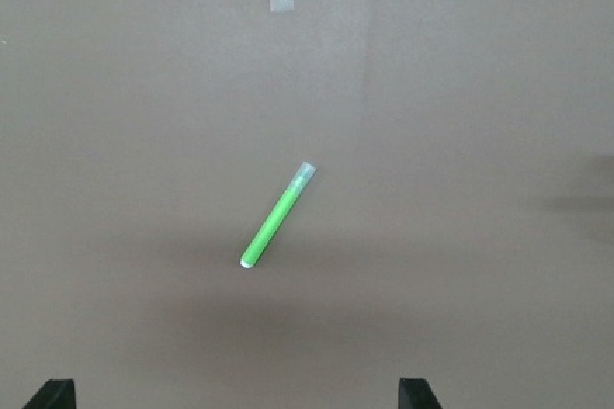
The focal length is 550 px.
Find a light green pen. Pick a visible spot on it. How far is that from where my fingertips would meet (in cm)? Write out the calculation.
Where the fingertips would meet: at (238, 390), depth ≈ 16.4 cm
Light green pen: at (307, 170), depth ≈ 57.6 cm
Forward = object depth − fingertip depth = 57.6 − 16.4 = 41.2 cm
Right of the fingertips ≈ 4.6 cm
Down from the fingertips ≈ -7.7 cm
Straight-line distance = √(forward² + right² + down²) = √(41.2² + 4.6² + (-7.7)²) = 42.2 cm
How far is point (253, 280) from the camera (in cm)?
60.0
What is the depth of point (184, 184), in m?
0.592
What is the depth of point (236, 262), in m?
0.598
